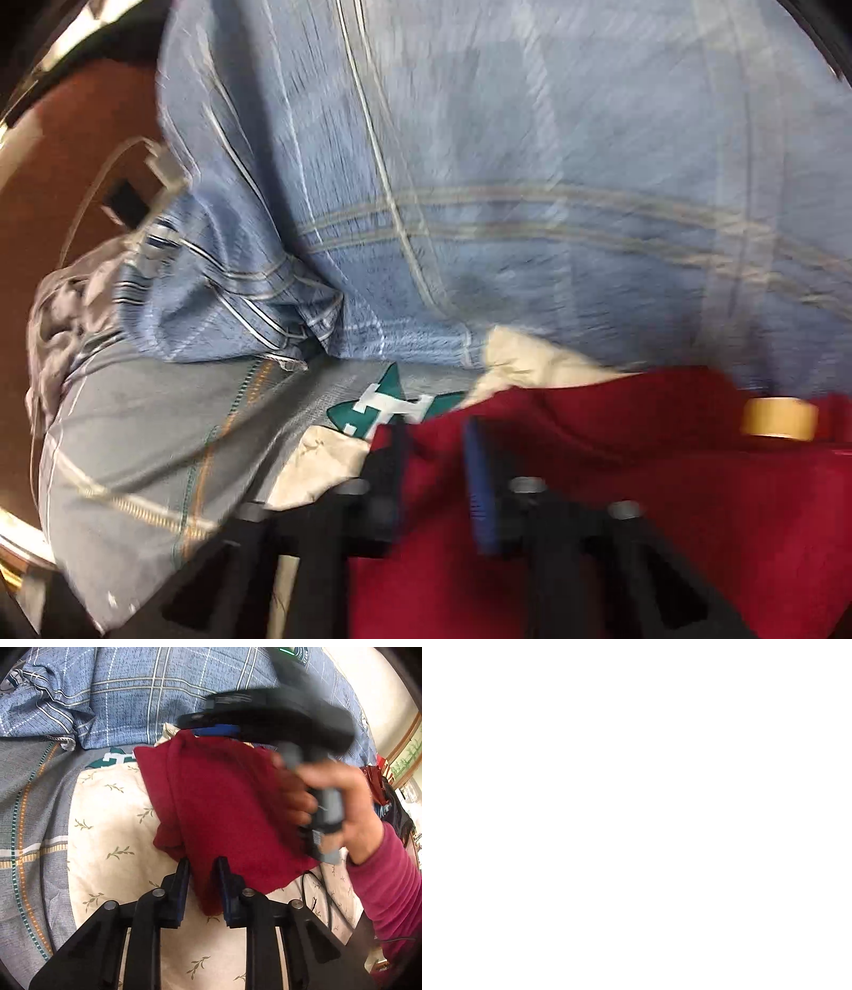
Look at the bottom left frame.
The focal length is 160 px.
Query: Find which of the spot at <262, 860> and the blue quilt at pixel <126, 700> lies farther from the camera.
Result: The blue quilt at pixel <126, 700> is more distant.
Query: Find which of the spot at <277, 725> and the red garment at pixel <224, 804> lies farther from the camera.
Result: The red garment at pixel <224, 804> is more distant.
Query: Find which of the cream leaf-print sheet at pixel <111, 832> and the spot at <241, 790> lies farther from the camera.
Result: The spot at <241, 790> is more distant.
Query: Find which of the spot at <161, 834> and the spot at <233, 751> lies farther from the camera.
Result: The spot at <233, 751> is more distant.
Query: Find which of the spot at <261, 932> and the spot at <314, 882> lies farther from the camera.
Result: The spot at <314, 882> is more distant.
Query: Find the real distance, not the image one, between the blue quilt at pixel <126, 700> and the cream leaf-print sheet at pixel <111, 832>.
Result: Best guess: 20.4 cm.
